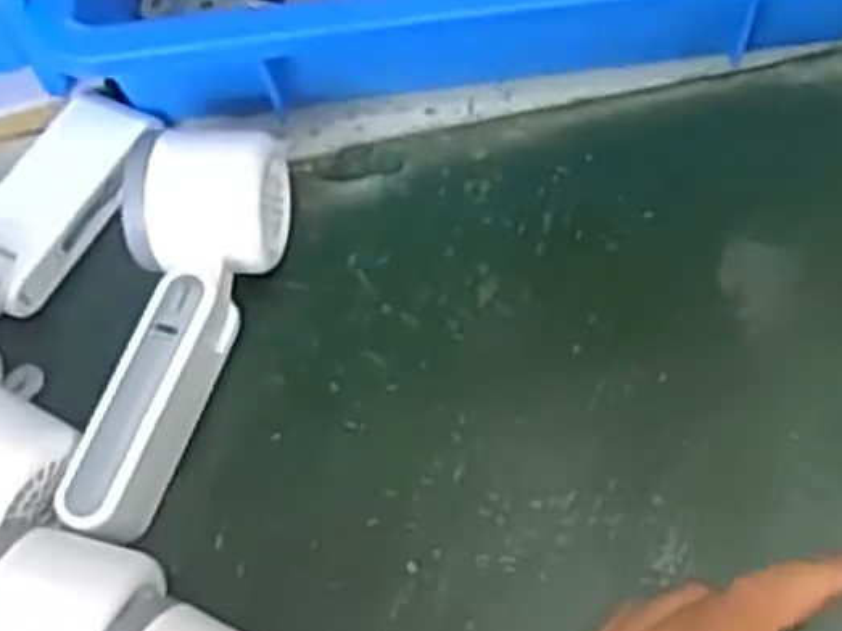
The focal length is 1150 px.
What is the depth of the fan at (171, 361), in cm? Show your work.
Edge pixels: (224, 126), (134, 543)
Real size: about 16.9 cm
Size in pixels = sqrt((224 - 134)^2 + (543 - 126)^2) = 427 px
Depth = focal length * real size / size in pixels = 1150 * 16.9 / 427 = 45.5 cm
